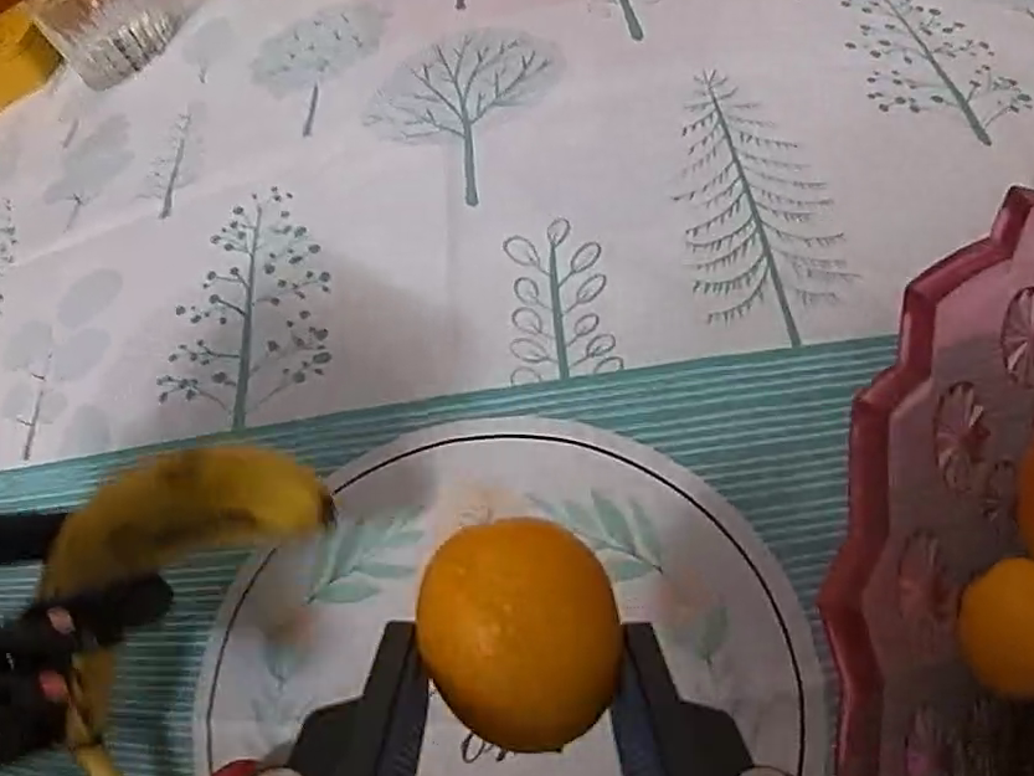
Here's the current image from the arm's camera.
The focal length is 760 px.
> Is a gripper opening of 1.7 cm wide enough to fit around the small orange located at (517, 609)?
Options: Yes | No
No
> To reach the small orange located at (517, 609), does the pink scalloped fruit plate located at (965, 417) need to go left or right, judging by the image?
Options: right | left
left
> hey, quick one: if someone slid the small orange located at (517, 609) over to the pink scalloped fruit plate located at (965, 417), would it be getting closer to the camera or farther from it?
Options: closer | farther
farther
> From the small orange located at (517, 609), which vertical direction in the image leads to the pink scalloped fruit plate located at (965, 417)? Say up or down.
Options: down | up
up
